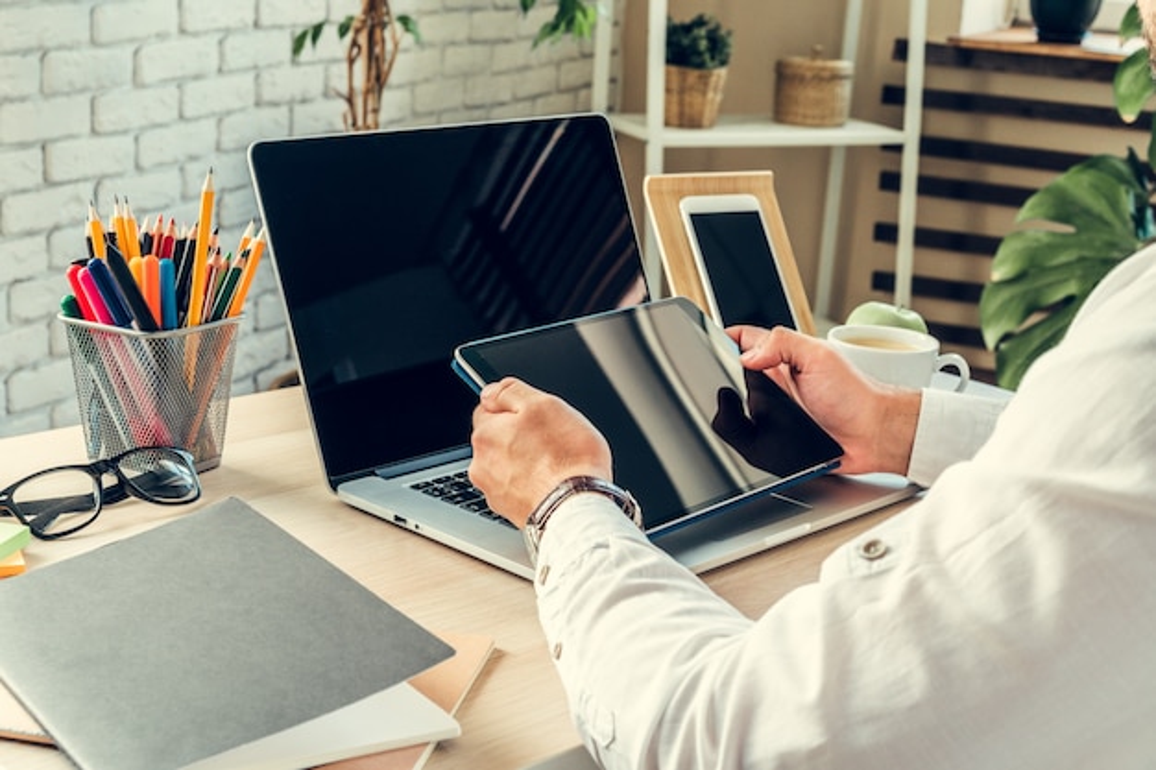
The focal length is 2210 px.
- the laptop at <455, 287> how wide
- 1.0 ft
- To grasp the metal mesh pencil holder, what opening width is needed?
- 0.3 ft
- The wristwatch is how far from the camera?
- 3.9 ft
